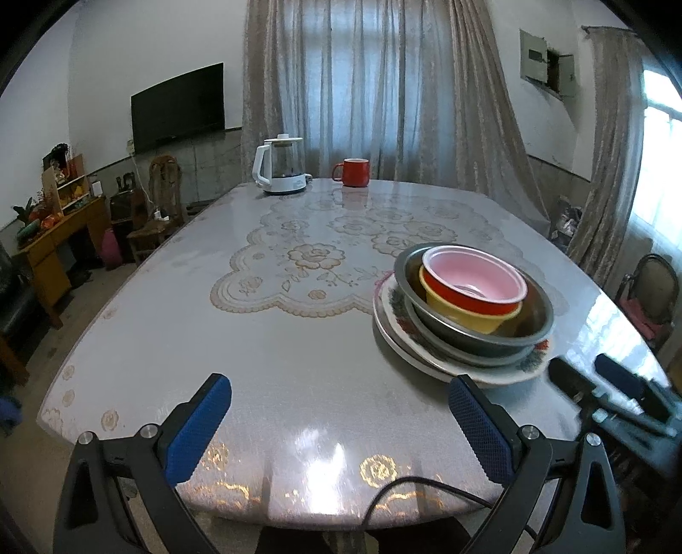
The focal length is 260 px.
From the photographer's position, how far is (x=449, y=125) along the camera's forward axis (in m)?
1.46

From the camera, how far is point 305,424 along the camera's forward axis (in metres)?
0.19

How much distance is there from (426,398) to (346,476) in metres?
0.10

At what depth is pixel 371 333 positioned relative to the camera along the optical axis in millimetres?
275

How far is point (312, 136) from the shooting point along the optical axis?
5.397 feet

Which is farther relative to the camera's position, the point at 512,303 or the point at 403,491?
the point at 512,303

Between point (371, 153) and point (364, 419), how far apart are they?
76.33 inches

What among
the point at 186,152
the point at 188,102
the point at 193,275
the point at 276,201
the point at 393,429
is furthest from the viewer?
the point at 186,152

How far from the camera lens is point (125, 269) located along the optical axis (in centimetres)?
190.9

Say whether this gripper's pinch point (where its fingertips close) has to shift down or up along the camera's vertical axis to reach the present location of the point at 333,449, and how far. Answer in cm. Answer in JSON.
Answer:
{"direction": "down", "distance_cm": 8.0}

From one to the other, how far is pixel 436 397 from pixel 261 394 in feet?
0.51

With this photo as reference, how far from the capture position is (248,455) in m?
0.16

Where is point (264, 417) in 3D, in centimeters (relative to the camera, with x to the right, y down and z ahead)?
(-6.1, 9.8, 19.3)

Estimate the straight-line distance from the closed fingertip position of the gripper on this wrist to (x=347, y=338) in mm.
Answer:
138

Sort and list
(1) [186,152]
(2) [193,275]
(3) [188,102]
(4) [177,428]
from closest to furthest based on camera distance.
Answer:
(4) [177,428], (2) [193,275], (3) [188,102], (1) [186,152]

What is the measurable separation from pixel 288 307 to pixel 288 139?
0.57 m

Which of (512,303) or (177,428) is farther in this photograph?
(512,303)

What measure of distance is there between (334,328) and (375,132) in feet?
6.01

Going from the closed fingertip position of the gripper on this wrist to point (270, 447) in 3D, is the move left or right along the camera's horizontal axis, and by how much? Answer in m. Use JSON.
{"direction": "left", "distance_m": 0.052}

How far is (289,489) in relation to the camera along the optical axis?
146 millimetres

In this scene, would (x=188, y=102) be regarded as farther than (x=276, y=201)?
Yes

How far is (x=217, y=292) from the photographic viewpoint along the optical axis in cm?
32.6

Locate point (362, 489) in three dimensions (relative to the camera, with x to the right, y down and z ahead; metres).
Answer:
(0.017, 0.135, 0.147)

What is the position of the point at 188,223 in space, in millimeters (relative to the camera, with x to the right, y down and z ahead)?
(-371, -182, 550)

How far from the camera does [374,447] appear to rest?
6.88 inches

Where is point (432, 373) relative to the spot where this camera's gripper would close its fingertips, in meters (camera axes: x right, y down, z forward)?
(0.077, 0.029, 0.071)

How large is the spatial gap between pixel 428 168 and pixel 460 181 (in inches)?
10.39
